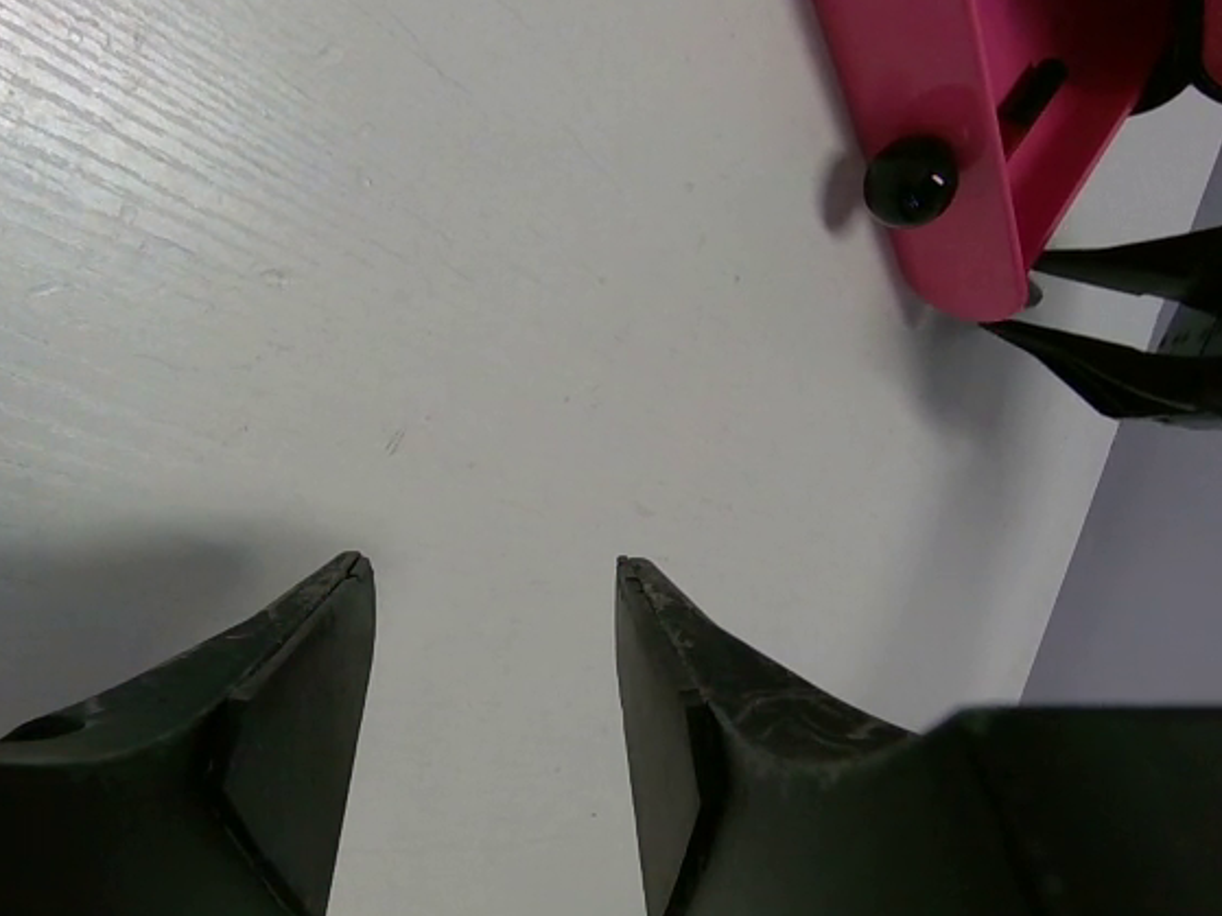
[request] Before I do anything, I need to know how wide the black knob @ (912, 175) is.
[reply] Something like 29 millimeters.
[request] distance from camera to the black knob @ (912, 175)?
[reply] Maybe 285 millimeters.
